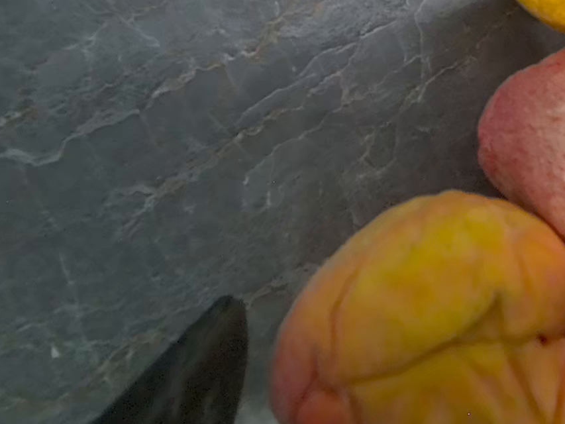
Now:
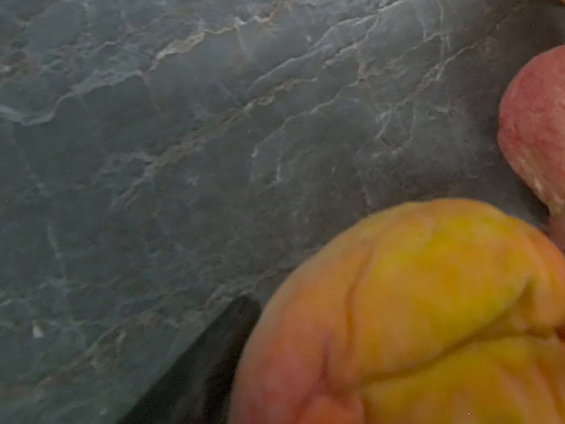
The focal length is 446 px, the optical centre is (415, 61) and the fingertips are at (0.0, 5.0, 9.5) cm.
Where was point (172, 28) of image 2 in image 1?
[165, 68]
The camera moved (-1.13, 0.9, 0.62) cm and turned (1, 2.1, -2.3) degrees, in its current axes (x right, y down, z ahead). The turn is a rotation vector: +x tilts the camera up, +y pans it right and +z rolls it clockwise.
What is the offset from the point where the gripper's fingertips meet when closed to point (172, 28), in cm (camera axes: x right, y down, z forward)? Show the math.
In image 1: (165, 68)
Lens distortion: small
With the camera's turn undone = (165, 68) rotated by (-1, -2.1, 2.3) degrees = (143, 65)
Disparity in y = 65 − 28 = 37 px
Pixels from centre = 65 − 61 = 4 px
Depth = (focal length × move down − pixels from centre × move ahead) / disparity = (446 × 0.9 − 4 × 0.62) / 37 = (401.4 − 2.48) / 37 = 398.92 / 37 = 10.8 cm
Right of the camera = (x − centre x) × depth / focal length = (172 − 415) × 10.8 / 446 = -5.9 cm
Down from the camera = (y − centre y) × depth / focal length = (28 − 61) × 10.8 / 446 = -0.8 cm
Offset = (right, down, depth) − fingertips = (-5.9, -0.8, 10.8) − (0.0, 5.0, 9.5) = (-5.9, -5.8, 1.3) cm
Between the fingers? no
